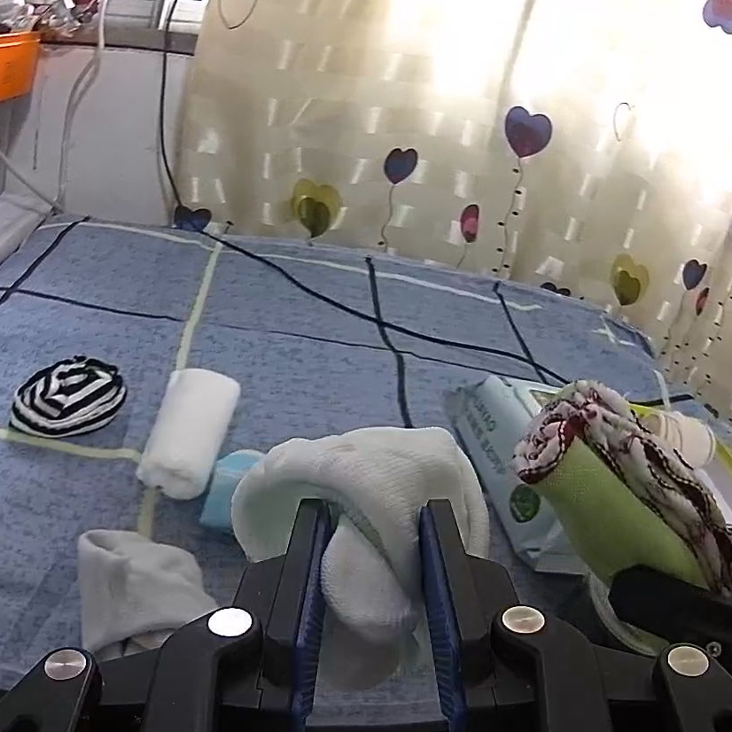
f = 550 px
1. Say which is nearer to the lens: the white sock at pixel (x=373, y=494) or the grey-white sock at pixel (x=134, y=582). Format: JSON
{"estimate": "white sock"}
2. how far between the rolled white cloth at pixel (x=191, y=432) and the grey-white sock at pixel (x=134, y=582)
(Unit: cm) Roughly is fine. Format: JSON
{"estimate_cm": 12}
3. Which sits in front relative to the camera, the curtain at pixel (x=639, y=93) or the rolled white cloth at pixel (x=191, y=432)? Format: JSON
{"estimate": "rolled white cloth"}
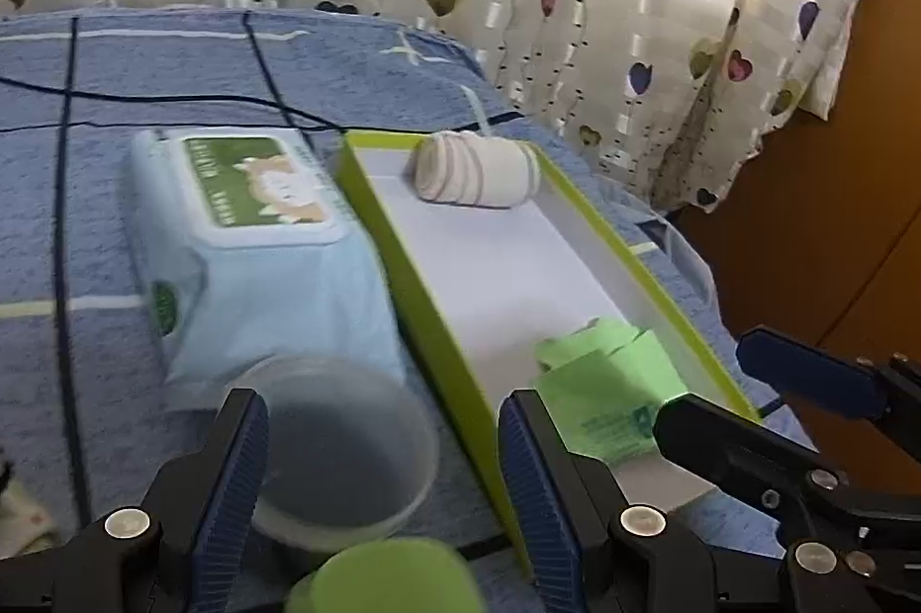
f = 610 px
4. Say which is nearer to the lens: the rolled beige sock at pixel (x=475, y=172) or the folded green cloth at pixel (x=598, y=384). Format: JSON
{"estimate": "folded green cloth"}
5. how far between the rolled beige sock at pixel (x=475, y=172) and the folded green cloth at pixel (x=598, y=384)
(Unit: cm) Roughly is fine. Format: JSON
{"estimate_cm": 15}
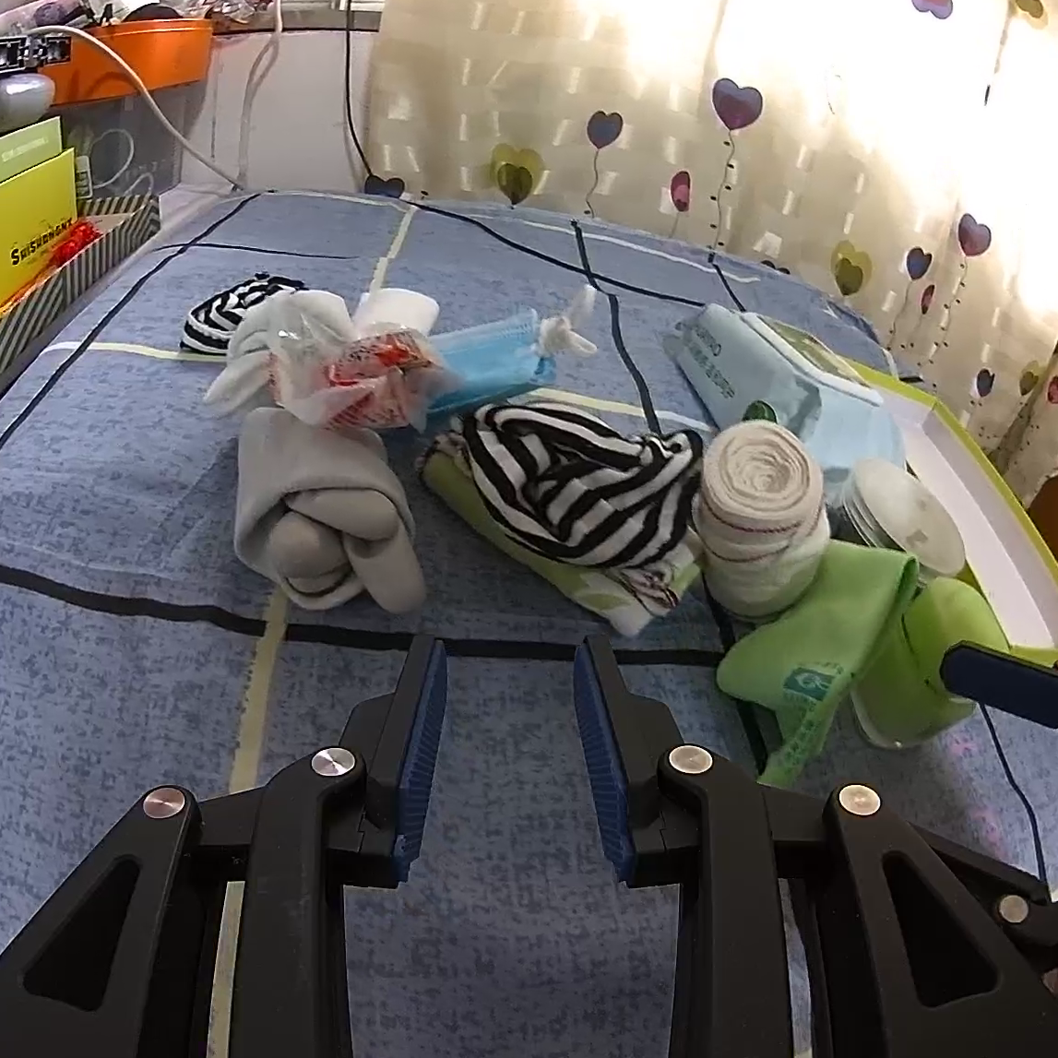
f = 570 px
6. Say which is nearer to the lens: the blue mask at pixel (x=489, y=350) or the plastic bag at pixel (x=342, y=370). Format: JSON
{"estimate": "plastic bag"}
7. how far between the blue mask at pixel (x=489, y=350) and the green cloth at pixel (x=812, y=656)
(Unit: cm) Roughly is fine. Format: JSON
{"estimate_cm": 16}
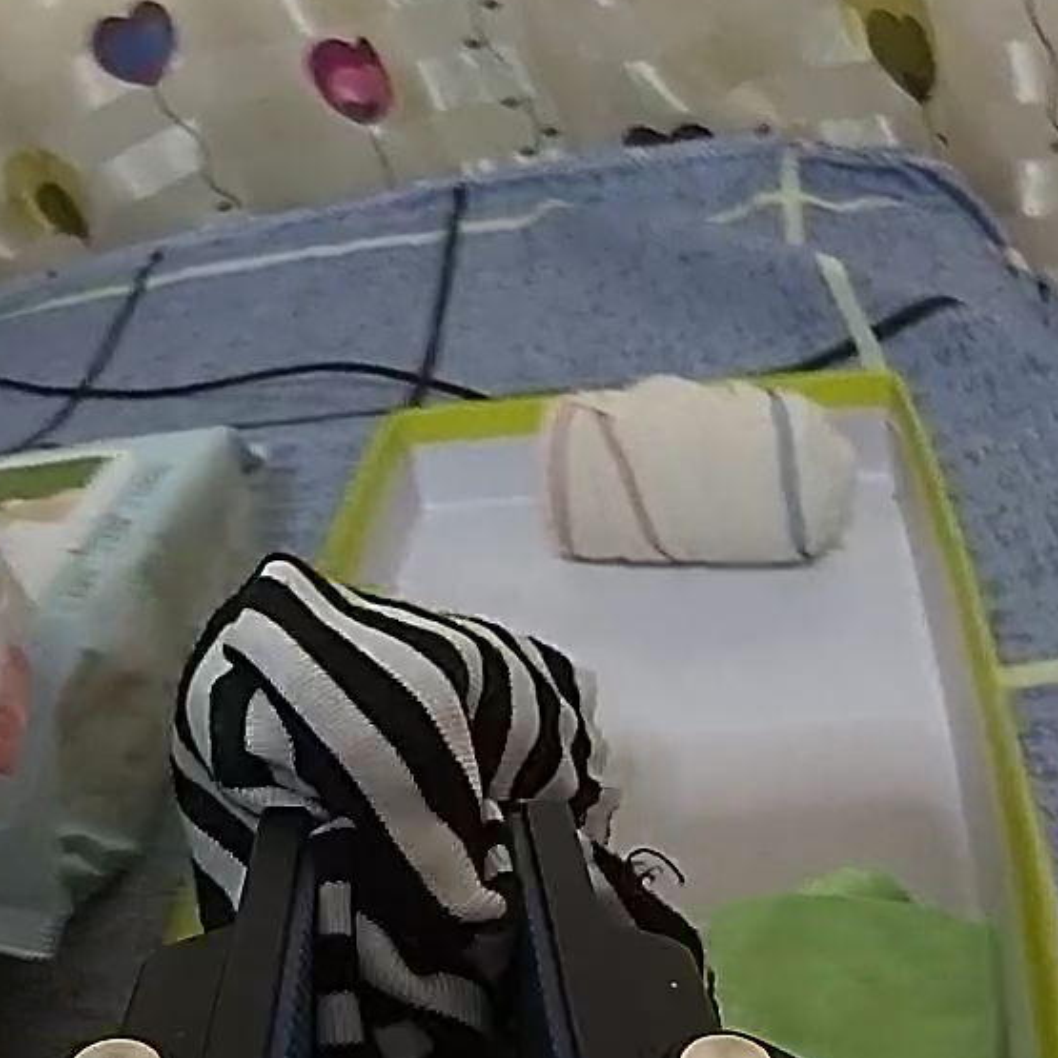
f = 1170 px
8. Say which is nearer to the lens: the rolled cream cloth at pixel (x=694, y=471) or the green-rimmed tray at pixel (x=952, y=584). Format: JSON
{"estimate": "green-rimmed tray"}
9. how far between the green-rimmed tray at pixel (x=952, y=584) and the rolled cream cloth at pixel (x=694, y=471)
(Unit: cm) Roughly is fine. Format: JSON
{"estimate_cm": 7}
